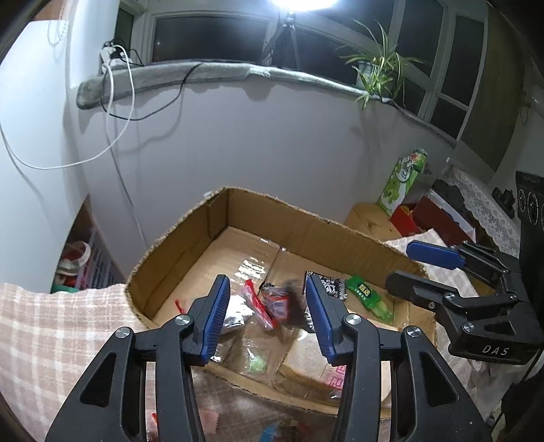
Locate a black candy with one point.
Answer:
(328, 284)

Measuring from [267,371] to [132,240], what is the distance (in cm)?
67.1

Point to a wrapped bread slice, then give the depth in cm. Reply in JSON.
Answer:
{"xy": [306, 360], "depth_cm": 13.3}

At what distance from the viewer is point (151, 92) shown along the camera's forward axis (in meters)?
0.35

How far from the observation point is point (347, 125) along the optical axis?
21.74 inches

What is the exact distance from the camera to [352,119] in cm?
54.0

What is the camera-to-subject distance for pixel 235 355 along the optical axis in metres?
0.15

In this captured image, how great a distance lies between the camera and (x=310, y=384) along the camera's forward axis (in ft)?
0.42

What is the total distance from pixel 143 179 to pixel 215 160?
211mm

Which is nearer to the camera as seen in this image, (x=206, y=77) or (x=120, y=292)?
(x=120, y=292)

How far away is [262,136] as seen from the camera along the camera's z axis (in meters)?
0.52

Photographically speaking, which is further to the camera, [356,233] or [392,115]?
[392,115]

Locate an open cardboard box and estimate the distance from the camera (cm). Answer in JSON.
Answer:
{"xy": [340, 234], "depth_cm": 21.7}

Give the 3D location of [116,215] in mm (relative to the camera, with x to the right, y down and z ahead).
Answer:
(-476, -34, 532)

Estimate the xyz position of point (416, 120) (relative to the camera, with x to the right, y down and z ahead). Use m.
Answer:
(0.574, -0.409, 0.582)

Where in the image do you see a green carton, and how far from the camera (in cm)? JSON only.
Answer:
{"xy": [403, 180], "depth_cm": 70.9}

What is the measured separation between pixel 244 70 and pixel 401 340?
0.51 metres

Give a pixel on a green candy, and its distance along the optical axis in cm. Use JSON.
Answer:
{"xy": [369, 295], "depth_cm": 20.9}

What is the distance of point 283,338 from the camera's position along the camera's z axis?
171 millimetres

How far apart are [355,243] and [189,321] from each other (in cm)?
19.0

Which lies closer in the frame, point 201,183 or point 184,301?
point 184,301

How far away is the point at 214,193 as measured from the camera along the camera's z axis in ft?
0.70

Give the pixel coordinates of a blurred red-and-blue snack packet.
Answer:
(279, 302)
